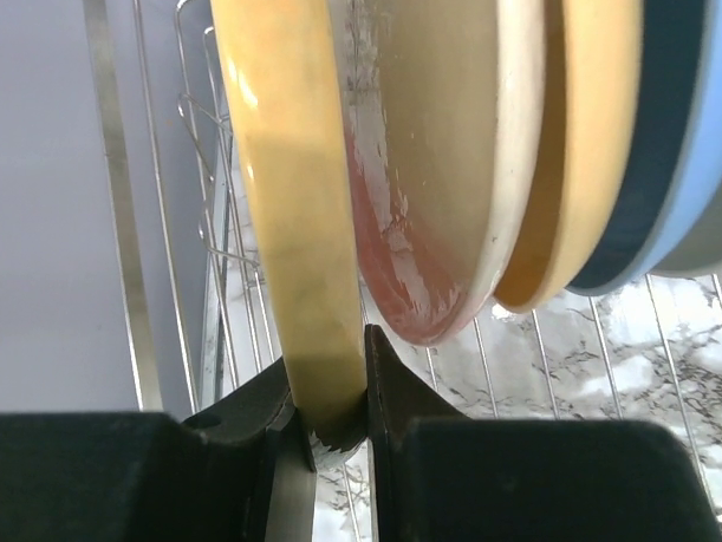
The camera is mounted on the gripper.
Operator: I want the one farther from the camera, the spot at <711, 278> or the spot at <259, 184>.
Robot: spot at <711, 278>
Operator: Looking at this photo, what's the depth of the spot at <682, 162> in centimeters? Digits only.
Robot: 10.1
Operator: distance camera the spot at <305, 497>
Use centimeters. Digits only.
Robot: 9.5
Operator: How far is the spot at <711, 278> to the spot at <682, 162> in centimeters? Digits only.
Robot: 19.3
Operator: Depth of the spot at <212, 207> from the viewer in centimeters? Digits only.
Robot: 31.9
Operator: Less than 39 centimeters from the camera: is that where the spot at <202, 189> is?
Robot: Yep
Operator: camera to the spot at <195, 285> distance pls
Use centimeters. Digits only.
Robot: 31.8
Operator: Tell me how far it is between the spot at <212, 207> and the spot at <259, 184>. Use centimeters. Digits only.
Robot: 26.5
